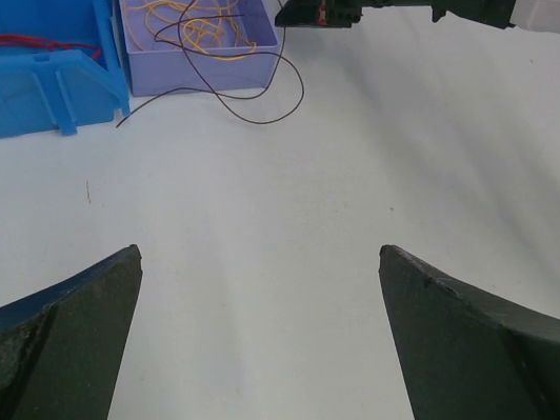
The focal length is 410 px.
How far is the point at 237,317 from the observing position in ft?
1.296

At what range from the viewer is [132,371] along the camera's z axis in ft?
1.161

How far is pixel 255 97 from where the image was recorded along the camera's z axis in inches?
20.09

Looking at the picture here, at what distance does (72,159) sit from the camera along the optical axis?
1.377 ft

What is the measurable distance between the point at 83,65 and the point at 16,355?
1.120 ft

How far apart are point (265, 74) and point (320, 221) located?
19.2cm

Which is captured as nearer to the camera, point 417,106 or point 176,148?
point 176,148

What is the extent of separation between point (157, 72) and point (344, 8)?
22.1 centimetres

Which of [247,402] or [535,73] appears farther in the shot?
[535,73]

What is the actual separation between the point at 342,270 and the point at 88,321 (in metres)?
0.361

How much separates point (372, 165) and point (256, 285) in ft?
0.696

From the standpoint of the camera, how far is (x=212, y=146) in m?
0.467

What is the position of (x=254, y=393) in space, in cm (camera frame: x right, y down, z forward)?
(-2.4, 16.5, 37.1)

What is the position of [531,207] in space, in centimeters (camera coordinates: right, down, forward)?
(32.5, -0.3, 54.3)

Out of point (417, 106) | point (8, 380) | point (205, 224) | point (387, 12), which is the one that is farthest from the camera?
point (387, 12)

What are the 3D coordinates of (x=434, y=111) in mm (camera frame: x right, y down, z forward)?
(213, -137, 574)

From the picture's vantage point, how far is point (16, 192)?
39.2 cm

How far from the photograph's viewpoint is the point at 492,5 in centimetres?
37.3

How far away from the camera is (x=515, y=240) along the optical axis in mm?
514

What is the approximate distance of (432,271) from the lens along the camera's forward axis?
11.6 centimetres

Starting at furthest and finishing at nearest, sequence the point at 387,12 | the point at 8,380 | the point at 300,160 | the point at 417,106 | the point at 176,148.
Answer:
the point at 387,12 > the point at 417,106 > the point at 300,160 > the point at 176,148 > the point at 8,380

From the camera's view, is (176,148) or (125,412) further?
(176,148)

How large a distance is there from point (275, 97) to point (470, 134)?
0.903ft
